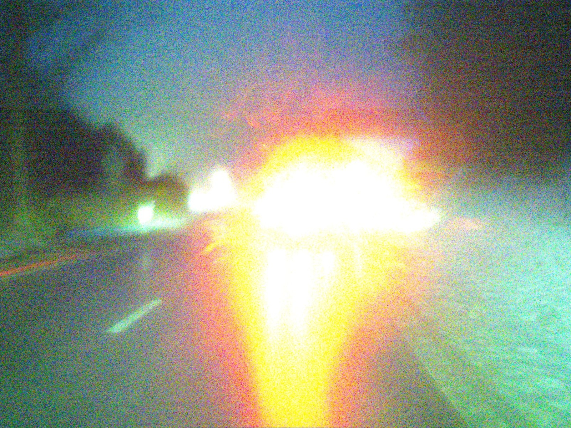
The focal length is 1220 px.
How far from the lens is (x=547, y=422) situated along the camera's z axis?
24.9ft

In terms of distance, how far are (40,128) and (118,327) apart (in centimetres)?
2277

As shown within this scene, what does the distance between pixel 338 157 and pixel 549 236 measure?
5240 centimetres

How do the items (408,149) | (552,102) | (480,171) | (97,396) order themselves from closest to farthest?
(97,396) < (552,102) < (480,171) < (408,149)

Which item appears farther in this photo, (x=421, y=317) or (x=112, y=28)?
(x=112, y=28)

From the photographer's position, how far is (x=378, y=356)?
37.5 feet

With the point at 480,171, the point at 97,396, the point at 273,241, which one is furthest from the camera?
the point at 480,171

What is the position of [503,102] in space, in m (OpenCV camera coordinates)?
(6.99, -3.57, 39.42)

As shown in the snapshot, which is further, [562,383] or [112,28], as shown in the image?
[112,28]

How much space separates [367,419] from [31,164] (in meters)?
24.4

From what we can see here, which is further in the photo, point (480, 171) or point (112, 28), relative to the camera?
point (480, 171)

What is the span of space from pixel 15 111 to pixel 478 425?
2645 centimetres

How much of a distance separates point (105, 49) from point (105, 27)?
69 cm

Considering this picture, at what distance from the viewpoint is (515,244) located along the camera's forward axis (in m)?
25.1

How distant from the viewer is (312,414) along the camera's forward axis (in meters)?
8.21

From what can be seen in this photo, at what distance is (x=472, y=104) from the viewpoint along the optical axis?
51.3m

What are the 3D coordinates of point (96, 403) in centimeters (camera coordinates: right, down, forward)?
(-135, 134, 870)

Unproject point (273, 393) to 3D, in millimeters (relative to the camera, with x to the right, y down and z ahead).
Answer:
(-92, 1328, 9123)

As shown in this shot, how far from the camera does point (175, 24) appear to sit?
109ft

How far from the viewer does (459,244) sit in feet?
101

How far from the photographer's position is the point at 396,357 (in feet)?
37.4

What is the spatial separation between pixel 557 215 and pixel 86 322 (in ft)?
40.5

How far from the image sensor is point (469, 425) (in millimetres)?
8149
